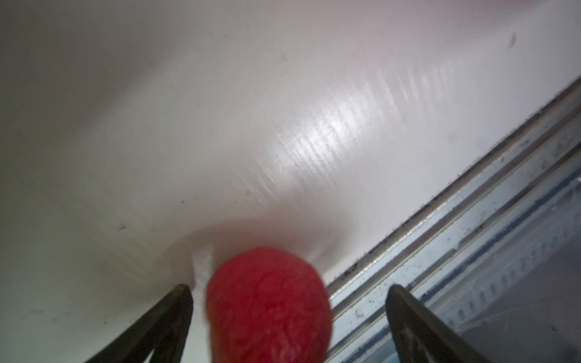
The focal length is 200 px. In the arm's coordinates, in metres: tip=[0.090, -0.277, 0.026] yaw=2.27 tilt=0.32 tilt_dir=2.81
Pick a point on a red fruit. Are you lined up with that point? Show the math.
Red fruit: at (269, 313)
Going straight down, the gripper lands at: (287, 298)
Offset right in the picture ≈ -0.011 m
Offset up in the picture ≈ 0.013 m, after correcting for the viewing angle (in raw pixels, the point is below the landing spot)
Picture right, in the arm's axes = (cos(yaw), sin(yaw)) = (cos(2.27), sin(2.27)) = (-0.644, 0.765)
Picture up, in the arm's axes = (-sin(yaw), cos(yaw)) = (-0.765, -0.644)
Move = offset right * picture right + offset up * picture up = -0.011 * (-0.644, 0.765) + 0.013 * (-0.765, -0.644) = (-0.003, -0.017) m
Target = tip + move = (0.090, -0.277) + (-0.003, -0.017) = (0.087, -0.294) m
Distance to move = sqrt((-0.003)^2 + (-0.017)^2) = 0.017 m
Lined up (within 0.02 m)? 0.017 < 0.02, so yes
